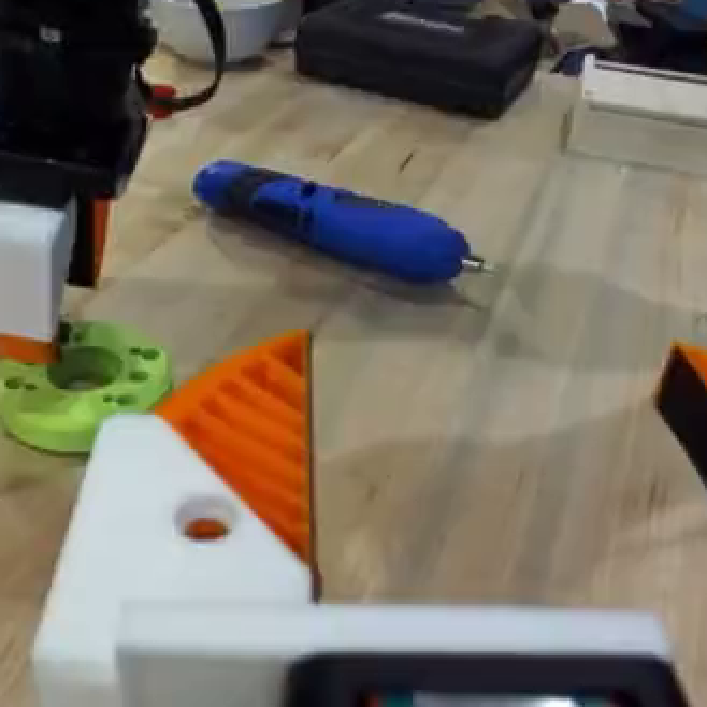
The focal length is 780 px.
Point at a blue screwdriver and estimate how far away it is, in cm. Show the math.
Pixel: (383, 235)
Opposite edges: (195, 177), (486, 269)
Span in the image = √((486 − 195)² + (269 − 177)²) = 305 px
True span ≈ 21.8 cm
Depth = focal length × true span / span in the image = 780 × 21.8 / 305 = 55.8 cm
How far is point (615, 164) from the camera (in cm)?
71.6
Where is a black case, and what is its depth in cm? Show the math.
Pixel: (379, 44)
Opposite edges: (297, 30), (532, 74)
Span in the image = √((532 − 297)² + (74 − 30)²) = 239 px
True span ≈ 24.8 cm
Depth = focal length × true span / span in the image = 780 × 24.8 / 239 = 80.9 cm
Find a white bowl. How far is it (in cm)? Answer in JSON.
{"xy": [246, 31], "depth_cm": 81.7}
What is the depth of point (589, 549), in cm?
35.7
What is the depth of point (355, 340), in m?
0.472
